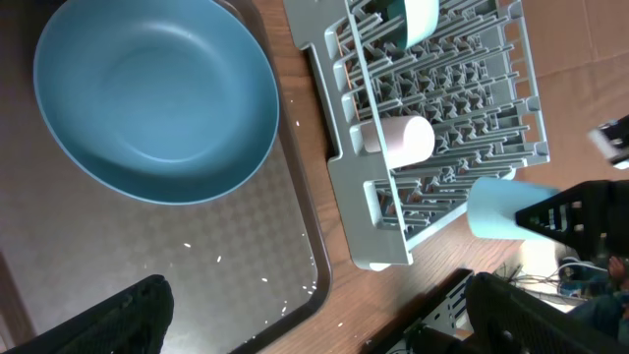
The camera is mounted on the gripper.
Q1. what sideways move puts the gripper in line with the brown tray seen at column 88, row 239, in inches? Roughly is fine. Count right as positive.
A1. -8

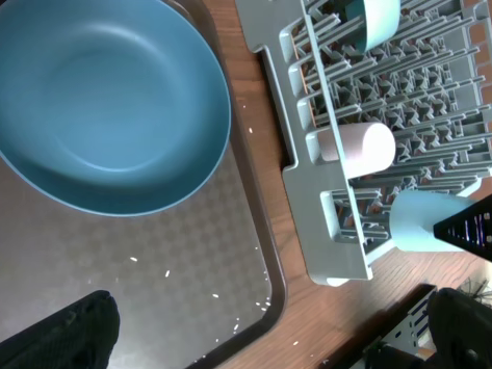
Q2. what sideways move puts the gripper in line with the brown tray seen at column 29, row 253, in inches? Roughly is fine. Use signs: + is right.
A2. -8

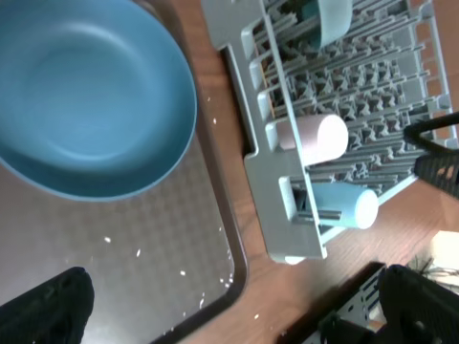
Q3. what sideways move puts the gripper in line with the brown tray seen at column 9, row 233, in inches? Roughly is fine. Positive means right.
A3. -8

